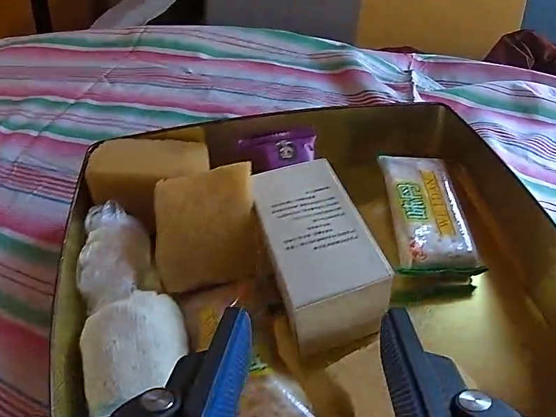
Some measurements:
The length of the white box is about 106 mm.
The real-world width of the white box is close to 52 mm.
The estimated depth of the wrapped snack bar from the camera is 264 mm.
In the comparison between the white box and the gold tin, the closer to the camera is the white box.
